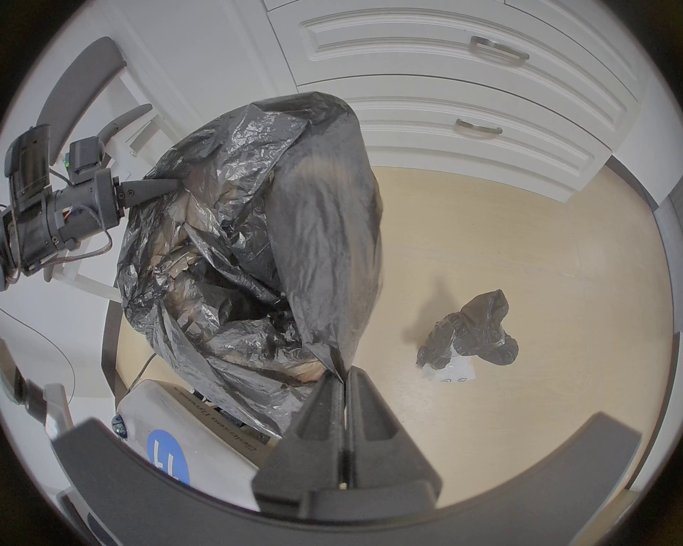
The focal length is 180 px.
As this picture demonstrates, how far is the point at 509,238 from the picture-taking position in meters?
0.35

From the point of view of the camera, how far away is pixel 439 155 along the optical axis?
396mm

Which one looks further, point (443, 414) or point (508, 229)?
point (508, 229)

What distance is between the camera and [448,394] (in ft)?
0.95

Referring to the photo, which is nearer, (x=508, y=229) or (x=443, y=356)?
(x=443, y=356)

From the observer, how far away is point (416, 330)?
1.125 ft

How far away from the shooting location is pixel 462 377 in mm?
259

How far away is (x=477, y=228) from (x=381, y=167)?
0.31 m

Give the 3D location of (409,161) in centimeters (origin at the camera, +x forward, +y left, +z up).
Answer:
(44.5, -18.9, 30.9)

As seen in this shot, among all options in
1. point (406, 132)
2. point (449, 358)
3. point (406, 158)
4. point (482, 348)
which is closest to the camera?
point (482, 348)

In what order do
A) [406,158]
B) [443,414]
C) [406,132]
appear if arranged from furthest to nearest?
[406,158] → [406,132] → [443,414]

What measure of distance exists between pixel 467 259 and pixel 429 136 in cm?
30.2

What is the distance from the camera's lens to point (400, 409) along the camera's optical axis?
29.9 cm

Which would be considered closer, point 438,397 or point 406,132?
point 438,397

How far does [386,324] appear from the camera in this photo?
1.177 feet

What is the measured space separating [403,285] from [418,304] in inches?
1.94

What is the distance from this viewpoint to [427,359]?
253mm

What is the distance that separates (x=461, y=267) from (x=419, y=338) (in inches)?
7.12

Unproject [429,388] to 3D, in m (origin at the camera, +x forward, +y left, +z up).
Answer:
(0.301, -0.172, -0.223)

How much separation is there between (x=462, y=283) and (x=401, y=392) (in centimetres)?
25.7

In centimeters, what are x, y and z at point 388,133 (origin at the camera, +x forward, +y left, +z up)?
(37.3, -11.4, 34.0)

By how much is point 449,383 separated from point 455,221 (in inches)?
14.22

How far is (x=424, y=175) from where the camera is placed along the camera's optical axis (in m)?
0.46
